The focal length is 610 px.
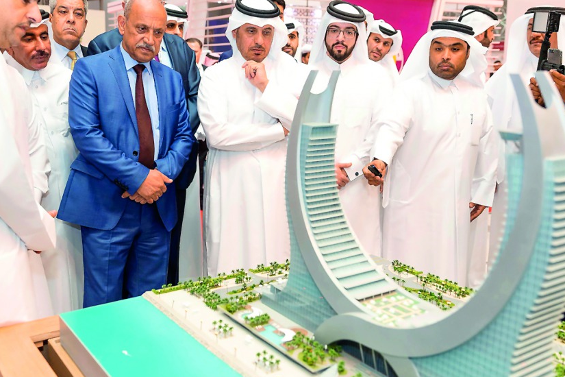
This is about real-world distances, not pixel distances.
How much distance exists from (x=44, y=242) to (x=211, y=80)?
1.61 metres

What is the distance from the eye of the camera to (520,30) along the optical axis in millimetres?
3808

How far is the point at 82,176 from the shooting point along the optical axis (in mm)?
2879

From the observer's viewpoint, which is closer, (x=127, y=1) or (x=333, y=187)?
(x=333, y=187)

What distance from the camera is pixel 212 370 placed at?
1352 mm

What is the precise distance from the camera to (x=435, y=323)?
3.67ft

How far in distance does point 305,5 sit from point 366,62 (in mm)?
4812

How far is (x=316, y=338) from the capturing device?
56.3 inches

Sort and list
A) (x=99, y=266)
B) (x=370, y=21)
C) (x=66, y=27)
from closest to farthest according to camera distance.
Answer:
(x=99, y=266) → (x=66, y=27) → (x=370, y=21)

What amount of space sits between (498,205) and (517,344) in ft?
10.2

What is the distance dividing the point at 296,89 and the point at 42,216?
1.86m

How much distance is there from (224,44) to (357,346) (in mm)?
6614

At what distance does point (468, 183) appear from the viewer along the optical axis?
3.63 metres

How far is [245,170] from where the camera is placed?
11.1 ft

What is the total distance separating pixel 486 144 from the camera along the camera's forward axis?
370 centimetres

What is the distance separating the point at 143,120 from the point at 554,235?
2.31 metres

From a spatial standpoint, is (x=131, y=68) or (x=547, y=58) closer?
(x=547, y=58)

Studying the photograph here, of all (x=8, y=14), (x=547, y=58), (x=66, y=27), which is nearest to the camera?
(x=8, y=14)

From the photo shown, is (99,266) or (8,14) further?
(99,266)

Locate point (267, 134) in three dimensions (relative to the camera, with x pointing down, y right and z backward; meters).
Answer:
(-0.29, -0.08, -3.27)

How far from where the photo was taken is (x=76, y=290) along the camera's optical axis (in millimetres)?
3383

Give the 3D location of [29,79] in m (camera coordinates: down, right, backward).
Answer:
(-0.58, -1.36, -3.26)

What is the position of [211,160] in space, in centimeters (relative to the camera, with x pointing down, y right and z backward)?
(-16, -41, -354)
